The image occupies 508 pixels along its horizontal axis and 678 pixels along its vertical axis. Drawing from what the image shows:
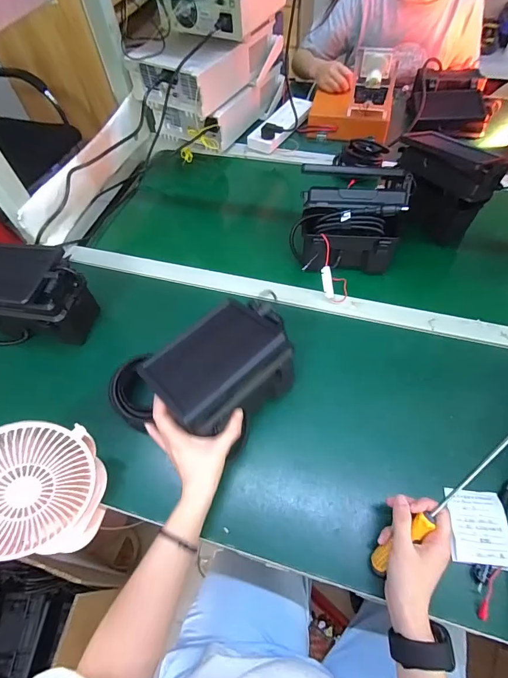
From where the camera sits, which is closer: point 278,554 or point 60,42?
point 278,554

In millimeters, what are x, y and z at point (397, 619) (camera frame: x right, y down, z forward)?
(156, 305, 388)

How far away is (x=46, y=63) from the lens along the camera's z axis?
5.657 feet

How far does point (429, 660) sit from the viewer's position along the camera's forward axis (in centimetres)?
36.5

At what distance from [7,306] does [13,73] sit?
1408 millimetres

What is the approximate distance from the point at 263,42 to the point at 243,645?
3.981ft

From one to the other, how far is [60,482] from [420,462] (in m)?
0.471

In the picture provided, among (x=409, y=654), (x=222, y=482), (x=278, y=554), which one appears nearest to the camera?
(x=409, y=654)

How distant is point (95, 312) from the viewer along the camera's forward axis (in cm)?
65.5

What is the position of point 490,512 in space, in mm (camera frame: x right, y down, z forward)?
(302, 222, 456)

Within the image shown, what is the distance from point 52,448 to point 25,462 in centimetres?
2.9

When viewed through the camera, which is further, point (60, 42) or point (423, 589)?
point (60, 42)

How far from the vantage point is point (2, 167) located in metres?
0.622

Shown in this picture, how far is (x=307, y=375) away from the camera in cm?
57.0

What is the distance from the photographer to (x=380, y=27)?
0.995 metres

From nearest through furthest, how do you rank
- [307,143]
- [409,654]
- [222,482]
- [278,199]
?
[409,654] → [222,482] → [307,143] → [278,199]

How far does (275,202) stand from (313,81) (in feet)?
1.147

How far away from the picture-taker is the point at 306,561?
455 millimetres

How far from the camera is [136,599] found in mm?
388

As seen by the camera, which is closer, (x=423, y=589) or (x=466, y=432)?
(x=423, y=589)

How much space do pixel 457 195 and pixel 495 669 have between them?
903 millimetres

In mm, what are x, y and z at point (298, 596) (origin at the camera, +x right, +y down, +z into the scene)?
(75, 433, 603)

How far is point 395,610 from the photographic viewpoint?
1.276 ft
